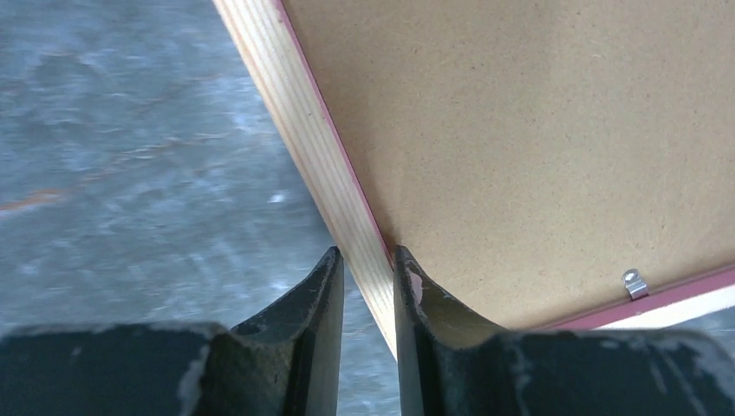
Q1. Need depth of the spot at pixel (301,157) from the camera. Tell me briefly.
A1. 13.1 cm from the camera.

Q2. How far is the spot at pixel (491,189) to the spot at pixel (522,396)? Tell me briefly.
A2. Somewhere around 12.7 cm.

Q3. Quick one: depth of the spot at pixel (491,189)? Tell me briefly.
A3. Maybe 15.0 cm.

Q4. Is the spot at pixel (522,396) more remote from the camera than the spot at pixel (633,264)? Answer yes or no.
A4. No.

Q5. distance from the spot at pixel (549,319) to the spot at pixel (301,157)? Tell me briefly.
A5. About 14.2 cm.

Q6. Is the distance from the camera to the spot at pixel (694,212) smaller than the distance from the camera to the spot at pixel (649,94)? Answer yes or no.
A6. No.

Q7. Tell me how far into the scene the spot at pixel (549,319) sits, measured from the camera. Tell me briefly.
A7. 18.2 cm or so.

Q8. Distance, the spot at pixel (694,212) to the spot at pixel (649,94)? Tell me briefly.
A8. Straight line: 6.2 cm.

